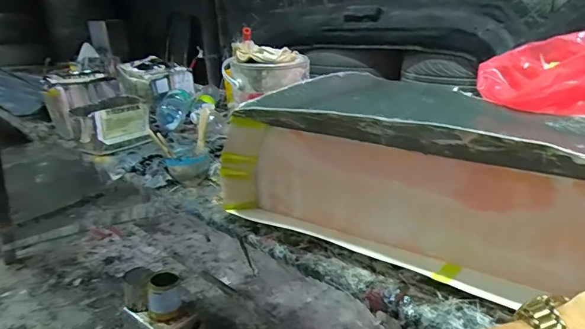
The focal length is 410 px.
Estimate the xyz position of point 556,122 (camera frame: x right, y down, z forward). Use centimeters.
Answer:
(32.3, -5.2, 50.1)

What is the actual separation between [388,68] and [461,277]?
1690 millimetres

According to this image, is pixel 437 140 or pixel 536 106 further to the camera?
pixel 536 106

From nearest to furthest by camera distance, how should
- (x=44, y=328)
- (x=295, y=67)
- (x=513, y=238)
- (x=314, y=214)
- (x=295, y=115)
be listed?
(x=513, y=238), (x=295, y=115), (x=314, y=214), (x=295, y=67), (x=44, y=328)

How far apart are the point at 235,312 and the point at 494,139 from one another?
1.25m

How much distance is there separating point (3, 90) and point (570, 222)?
1527mm

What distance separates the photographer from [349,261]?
20.33 inches

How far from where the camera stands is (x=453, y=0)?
1706 millimetres

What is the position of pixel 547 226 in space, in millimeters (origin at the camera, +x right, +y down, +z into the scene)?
(258, 63, 414)

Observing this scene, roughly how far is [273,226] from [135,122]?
0.54m

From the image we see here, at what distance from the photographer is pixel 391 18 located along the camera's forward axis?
1.81 metres

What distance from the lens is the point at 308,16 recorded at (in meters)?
2.05

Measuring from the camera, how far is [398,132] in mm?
450

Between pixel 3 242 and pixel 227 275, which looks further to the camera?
pixel 3 242

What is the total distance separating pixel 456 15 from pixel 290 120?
138.0 centimetres

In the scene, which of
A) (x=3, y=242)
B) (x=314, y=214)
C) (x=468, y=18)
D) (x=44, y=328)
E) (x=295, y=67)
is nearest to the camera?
(x=314, y=214)

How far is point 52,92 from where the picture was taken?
3.301 feet

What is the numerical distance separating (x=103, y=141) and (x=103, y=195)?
123.1 centimetres

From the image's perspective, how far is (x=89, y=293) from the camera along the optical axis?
1560 mm

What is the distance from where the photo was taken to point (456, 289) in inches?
17.44

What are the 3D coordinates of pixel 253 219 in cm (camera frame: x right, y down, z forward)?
(-5.8, 8.2, 60.9)

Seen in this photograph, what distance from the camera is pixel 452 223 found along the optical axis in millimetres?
483
